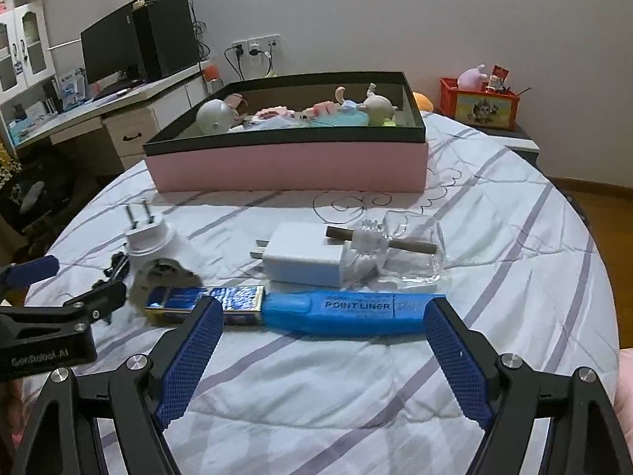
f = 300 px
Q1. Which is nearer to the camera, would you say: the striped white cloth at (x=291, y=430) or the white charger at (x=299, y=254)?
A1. The striped white cloth is closer to the camera.

